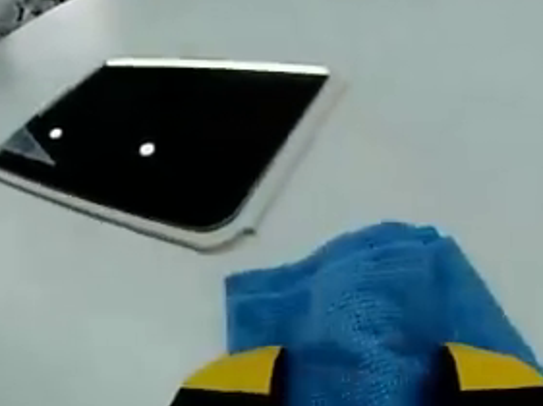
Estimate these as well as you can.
- More than 0.53 meters between the camera and the surface at (418, 115)?
A: No
B: Yes
- A
- For this image, is the camera closer to the surface at (217, 277) or not, when compared with the cleaning cloth at (368, 364)?
A: Yes
B: No
- B
- please estimate depth for the surface at (55, 200)
A: 0.216 meters
B: 0.099 meters
- A
- is the surface at (476, 97) closer than 0.15 meters to the camera
A: No
B: Yes
- A
- Which sits further from the lens, the surface at (389, 58) or the surface at (134, 354)?
A: the surface at (389, 58)
B: the surface at (134, 354)
- A
- Let me know the depth of the surface at (256, 362).
A: 0.046 meters
B: 0.096 meters
C: 0.022 meters
D: 0.010 meters
- B
